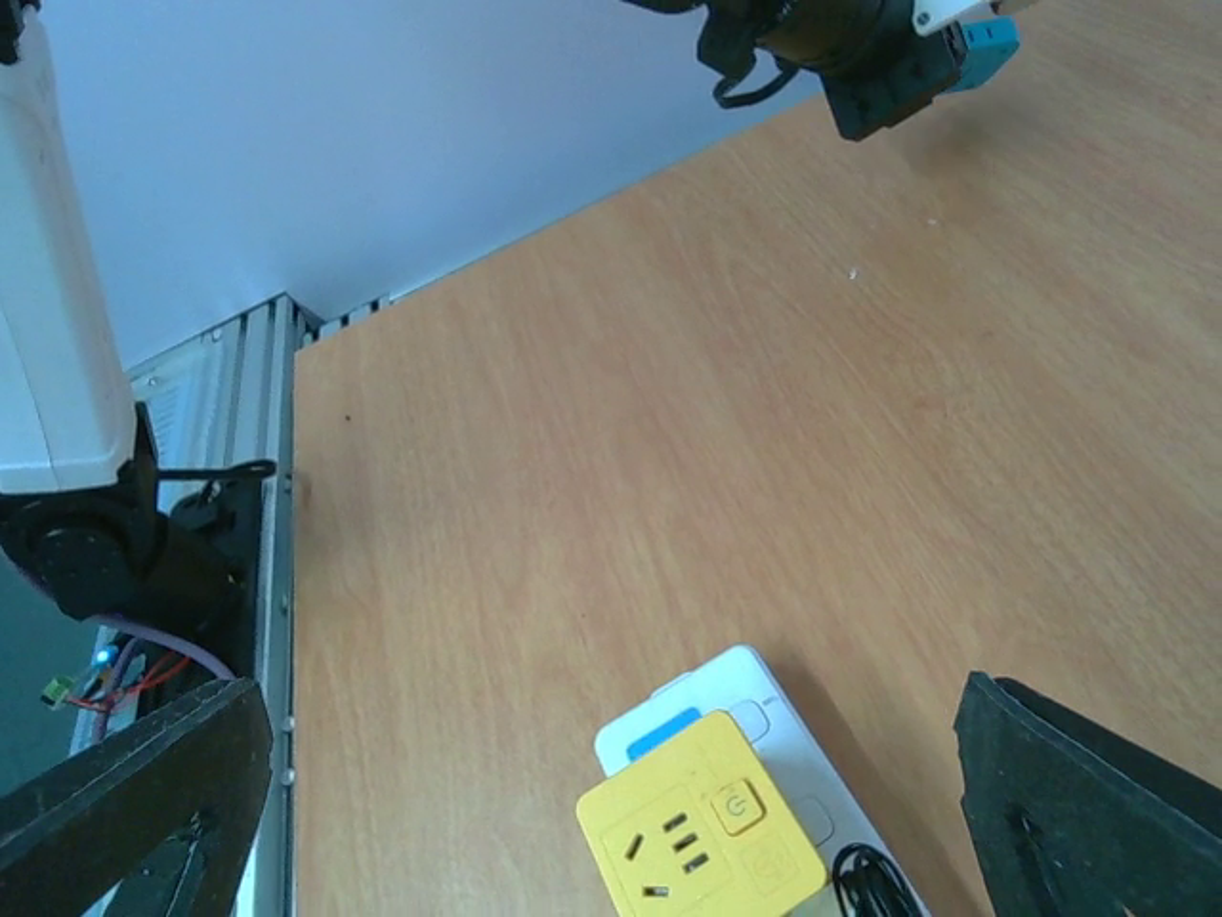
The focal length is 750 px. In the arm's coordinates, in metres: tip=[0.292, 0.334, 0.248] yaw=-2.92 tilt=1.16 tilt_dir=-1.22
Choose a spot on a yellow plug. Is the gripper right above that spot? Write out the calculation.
Yellow plug: at (694, 831)
Where the gripper would land: (772, 906)
Error right in the picture ≈ -0.020 m
Error up in the picture ≈ 0.020 m
Picture right, in the arm's axes = (cos(yaw), sin(yaw)) = (cos(-2.92), sin(-2.92)) = (-0.976, -0.220)
Picture up, in the arm's axes = (-sin(yaw), cos(yaw)) = (0.220, -0.976)
Move = error right × picture right + error up × picture up = -0.020 × (-0.976, -0.220) + 0.020 × (0.220, -0.976) = (0.024, -0.015) m
Goal = tip + move = (0.292, 0.334) + (0.024, -0.015) = (0.316, 0.319) m
Distance to move = √(0.024² + (-0.015)²) = 0.028 m
Lined up (within 0.02 m)? 0.028 ≥ 0.02, so no
